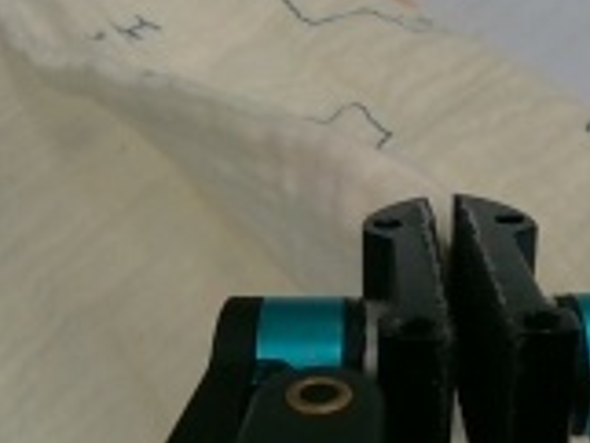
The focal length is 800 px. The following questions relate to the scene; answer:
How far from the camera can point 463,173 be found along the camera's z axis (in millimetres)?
185

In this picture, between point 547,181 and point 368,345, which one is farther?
point 547,181

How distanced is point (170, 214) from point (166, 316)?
0.033 metres

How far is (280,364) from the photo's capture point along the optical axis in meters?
0.081

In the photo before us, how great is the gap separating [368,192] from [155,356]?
0.240ft

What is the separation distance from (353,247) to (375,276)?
0.061 meters

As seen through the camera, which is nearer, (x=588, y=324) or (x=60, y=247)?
(x=588, y=324)

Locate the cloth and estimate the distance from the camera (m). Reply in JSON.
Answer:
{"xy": [188, 34], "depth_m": 0.252}

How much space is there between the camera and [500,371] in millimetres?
79

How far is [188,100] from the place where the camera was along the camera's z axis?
17.9cm

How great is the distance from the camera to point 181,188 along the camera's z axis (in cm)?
22.5

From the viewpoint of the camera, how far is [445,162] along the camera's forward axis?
188mm

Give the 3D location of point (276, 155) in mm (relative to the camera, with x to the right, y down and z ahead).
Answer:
(-3, -14, 167)

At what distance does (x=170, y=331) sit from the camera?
19.7cm

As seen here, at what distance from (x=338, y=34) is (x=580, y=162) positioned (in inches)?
3.22

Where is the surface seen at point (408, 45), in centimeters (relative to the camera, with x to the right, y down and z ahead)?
(3.1, -4.7, 21.1)

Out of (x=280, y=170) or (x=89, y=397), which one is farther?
(x=89, y=397)

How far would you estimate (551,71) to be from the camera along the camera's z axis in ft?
0.674
